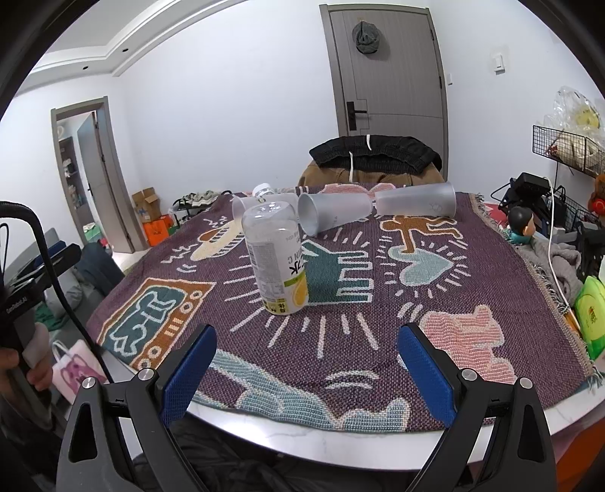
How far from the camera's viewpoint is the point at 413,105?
1.334 metres

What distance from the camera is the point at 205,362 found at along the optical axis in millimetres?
95

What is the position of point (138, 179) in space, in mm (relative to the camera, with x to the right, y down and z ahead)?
(-1976, -952, 2102)

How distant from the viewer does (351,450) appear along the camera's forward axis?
0.142 metres

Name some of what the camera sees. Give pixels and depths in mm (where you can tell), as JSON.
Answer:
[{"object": "upside-down clear bottle", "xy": [278, 261]}, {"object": "wire basket", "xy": [567, 147]}, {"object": "green packet", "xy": [591, 314]}, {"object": "patterned tablecloth", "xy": [340, 302], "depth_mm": 287}]

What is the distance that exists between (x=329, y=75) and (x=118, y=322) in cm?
188.5

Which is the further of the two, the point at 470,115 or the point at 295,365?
the point at 470,115

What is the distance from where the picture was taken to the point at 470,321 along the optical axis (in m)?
0.220

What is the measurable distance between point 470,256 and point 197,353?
41.1 cm

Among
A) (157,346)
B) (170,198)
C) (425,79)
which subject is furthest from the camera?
(170,198)

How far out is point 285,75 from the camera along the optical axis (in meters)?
1.380

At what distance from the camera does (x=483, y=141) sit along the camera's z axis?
0.889m

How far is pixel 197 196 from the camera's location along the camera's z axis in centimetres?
193.1

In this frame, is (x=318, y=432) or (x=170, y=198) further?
(x=170, y=198)

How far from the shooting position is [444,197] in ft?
1.399

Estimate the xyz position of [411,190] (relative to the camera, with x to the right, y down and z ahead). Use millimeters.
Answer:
(235, -155, 465)

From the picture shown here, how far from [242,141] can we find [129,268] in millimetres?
1851

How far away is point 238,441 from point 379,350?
0.168m
